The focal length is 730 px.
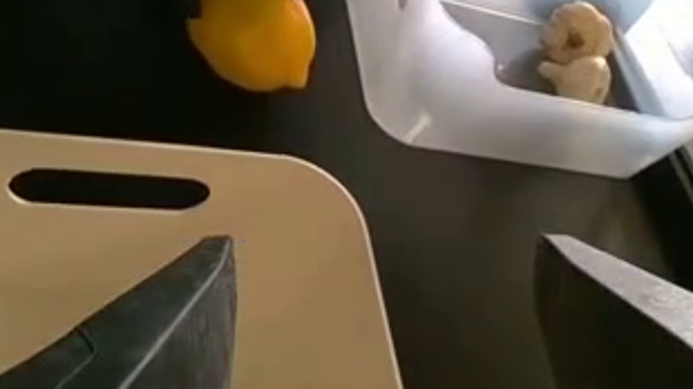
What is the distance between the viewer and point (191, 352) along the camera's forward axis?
0.080 meters

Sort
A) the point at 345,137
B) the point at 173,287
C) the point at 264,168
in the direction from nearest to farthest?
the point at 173,287
the point at 264,168
the point at 345,137

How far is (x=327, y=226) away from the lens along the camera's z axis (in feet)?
0.744

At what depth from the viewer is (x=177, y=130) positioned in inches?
12.26

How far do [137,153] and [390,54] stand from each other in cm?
17.2

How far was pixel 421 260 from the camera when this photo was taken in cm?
33.0

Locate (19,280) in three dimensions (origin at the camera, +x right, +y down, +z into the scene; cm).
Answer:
(-10.3, 2.7, 22.7)

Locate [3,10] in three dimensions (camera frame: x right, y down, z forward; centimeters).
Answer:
(-14.9, -8.0, 30.7)

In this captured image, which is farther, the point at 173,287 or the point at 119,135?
the point at 119,135

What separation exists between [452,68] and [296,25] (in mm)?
72

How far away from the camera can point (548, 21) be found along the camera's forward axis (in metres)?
0.445

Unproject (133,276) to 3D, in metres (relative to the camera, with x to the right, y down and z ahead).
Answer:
(-0.070, 0.026, 0.240)

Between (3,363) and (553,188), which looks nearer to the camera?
(3,363)

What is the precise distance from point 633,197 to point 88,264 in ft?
1.024

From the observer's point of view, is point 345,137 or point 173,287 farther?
point 345,137

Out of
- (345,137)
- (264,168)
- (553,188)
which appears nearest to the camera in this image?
(264,168)

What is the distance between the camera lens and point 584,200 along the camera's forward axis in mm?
402

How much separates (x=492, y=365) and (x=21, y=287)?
19.0 cm

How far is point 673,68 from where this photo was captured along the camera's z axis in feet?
1.387

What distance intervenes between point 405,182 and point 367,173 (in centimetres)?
2.0

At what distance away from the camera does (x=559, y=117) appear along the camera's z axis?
0.354 meters

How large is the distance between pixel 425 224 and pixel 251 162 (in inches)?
5.83

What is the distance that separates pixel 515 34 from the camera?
0.458 metres
